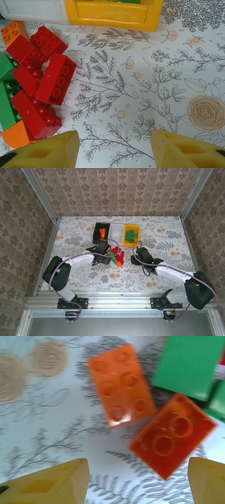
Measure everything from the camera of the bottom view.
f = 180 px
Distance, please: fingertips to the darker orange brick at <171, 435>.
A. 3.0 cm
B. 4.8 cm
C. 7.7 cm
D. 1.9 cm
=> A.
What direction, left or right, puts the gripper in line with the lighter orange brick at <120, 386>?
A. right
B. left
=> B.
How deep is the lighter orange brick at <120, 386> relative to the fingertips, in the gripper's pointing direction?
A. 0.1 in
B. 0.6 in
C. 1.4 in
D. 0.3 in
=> C.
